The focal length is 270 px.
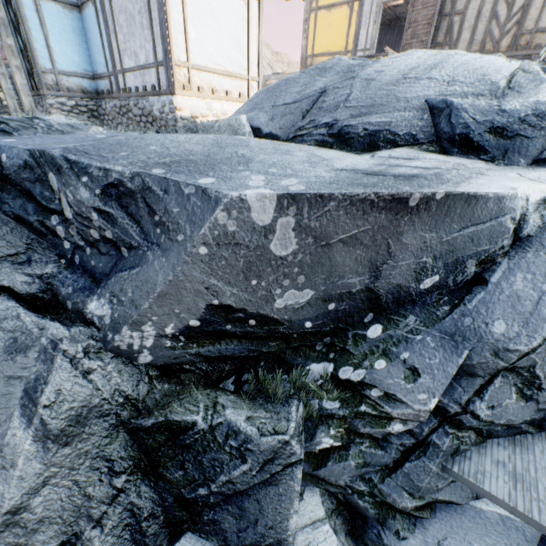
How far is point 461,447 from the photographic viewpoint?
10.8 ft

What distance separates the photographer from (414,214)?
2.35 metres

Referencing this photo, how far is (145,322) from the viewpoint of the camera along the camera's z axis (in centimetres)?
249

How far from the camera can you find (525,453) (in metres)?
3.39

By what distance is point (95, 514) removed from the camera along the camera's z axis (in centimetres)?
245

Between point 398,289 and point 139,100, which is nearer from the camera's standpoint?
point 398,289

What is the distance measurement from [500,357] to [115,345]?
3775 millimetres

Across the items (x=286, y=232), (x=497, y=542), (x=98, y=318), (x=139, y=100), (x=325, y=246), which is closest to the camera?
(x=286, y=232)

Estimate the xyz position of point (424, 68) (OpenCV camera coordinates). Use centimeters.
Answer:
(223, -301, 402)

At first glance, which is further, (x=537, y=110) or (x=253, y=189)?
(x=537, y=110)

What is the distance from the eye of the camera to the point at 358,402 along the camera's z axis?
2975 mm

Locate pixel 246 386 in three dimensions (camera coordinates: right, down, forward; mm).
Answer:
(-317, 1389, 3330)

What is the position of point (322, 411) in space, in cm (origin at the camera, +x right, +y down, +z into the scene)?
(56, 158, 311)

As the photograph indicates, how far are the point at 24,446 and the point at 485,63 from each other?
6824 mm

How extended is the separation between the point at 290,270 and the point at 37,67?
10997 mm

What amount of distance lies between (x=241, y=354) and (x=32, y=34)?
1125 centimetres

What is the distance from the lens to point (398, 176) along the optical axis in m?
2.53

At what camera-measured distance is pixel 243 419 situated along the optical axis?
2.69m

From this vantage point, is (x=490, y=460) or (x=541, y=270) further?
(x=490, y=460)

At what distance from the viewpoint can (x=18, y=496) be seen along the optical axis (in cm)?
211

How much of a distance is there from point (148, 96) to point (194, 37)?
1847 mm

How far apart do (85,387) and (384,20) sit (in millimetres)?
21223

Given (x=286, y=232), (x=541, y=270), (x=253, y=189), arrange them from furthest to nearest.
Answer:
(x=541, y=270), (x=286, y=232), (x=253, y=189)
